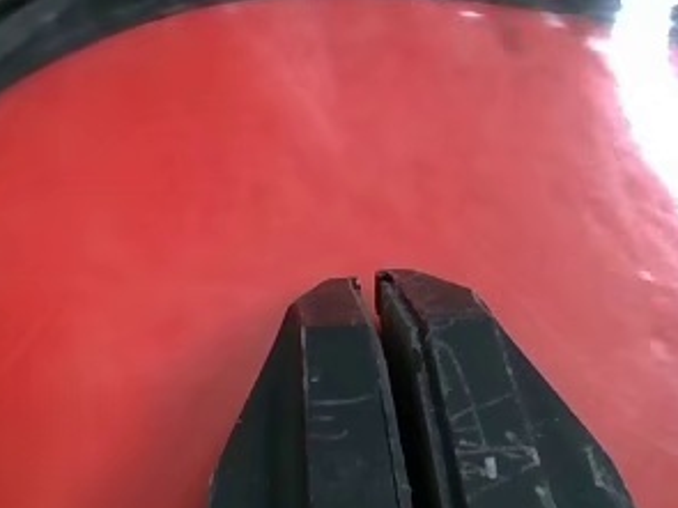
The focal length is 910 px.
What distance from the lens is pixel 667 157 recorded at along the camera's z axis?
13.7 cm

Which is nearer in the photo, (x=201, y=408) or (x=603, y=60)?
(x=201, y=408)

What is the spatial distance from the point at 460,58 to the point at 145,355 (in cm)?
7.1

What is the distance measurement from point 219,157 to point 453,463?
7.0 centimetres

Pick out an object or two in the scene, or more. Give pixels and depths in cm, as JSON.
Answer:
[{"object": "red paddle", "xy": [309, 201], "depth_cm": 12.5}]

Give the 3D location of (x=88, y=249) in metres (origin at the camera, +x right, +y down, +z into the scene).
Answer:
(-0.032, -0.001, 0.115)

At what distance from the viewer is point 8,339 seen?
0.106 meters

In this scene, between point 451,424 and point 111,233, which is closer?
point 451,424

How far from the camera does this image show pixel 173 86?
0.132 metres

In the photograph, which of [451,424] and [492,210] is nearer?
[451,424]

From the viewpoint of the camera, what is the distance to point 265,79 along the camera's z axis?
0.136m

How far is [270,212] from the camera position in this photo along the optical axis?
12.3cm

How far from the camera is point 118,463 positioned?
100 millimetres

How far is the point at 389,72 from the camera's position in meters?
0.141

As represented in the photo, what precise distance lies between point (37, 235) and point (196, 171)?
0.91 inches

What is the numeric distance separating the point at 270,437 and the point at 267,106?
0.070 meters

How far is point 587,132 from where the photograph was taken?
0.138m

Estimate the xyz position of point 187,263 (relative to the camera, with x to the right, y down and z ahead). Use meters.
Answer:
(-0.020, 0.001, 0.117)
